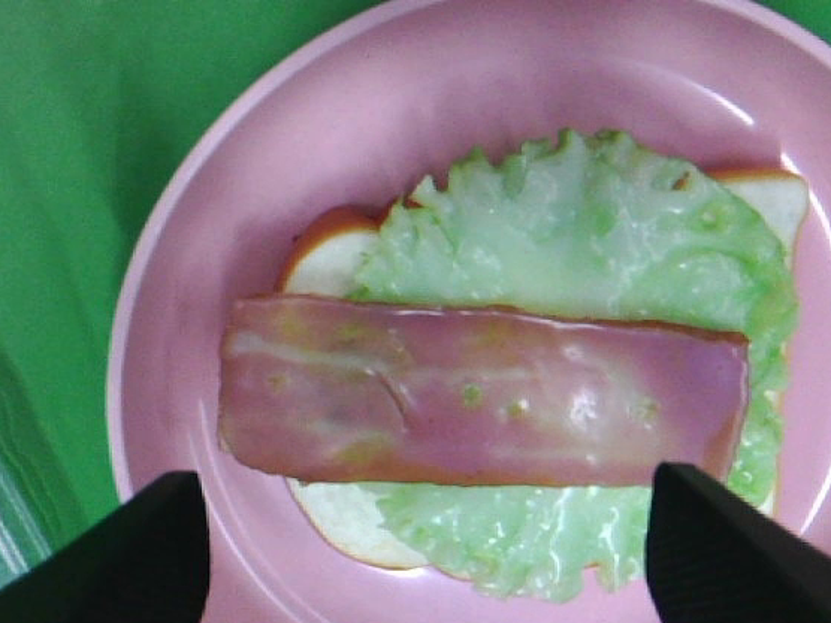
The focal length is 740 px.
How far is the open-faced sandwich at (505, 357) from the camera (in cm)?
18.3
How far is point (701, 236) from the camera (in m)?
0.173
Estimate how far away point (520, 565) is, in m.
0.192
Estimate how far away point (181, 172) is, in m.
0.157
